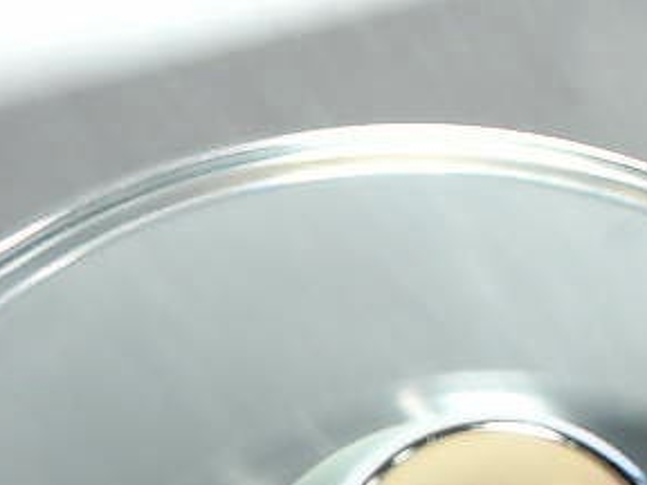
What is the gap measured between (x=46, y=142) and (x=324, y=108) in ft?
0.56

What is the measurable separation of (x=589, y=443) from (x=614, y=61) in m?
0.66

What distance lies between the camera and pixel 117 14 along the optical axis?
0.70m

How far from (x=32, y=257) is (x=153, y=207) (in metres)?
0.03

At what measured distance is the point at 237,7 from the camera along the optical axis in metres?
0.74

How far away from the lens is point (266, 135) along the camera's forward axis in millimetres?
675

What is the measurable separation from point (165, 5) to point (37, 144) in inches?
4.92

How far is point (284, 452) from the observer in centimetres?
24.7

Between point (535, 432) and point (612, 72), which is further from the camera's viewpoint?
point (612, 72)

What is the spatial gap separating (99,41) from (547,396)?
519mm

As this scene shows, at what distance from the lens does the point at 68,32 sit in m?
0.69

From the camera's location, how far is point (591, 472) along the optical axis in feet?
0.36

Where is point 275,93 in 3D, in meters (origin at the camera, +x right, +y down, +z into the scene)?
(-0.031, -0.099, 0.710)

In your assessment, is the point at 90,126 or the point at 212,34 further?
the point at 212,34

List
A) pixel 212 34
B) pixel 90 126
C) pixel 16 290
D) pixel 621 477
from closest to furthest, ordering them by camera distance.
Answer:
pixel 621 477 < pixel 16 290 < pixel 90 126 < pixel 212 34

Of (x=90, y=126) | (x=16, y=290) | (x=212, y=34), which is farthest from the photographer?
(x=212, y=34)

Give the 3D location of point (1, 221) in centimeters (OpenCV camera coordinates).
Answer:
(-17.9, -1.0, 62.2)

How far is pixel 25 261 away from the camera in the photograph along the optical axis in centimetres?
22.9

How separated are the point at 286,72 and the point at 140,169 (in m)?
0.14

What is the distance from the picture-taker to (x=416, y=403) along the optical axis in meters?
0.26

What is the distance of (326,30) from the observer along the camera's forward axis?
0.77 meters

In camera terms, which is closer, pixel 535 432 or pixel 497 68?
pixel 535 432

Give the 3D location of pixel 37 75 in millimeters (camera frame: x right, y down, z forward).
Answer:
(-177, -104, 703)
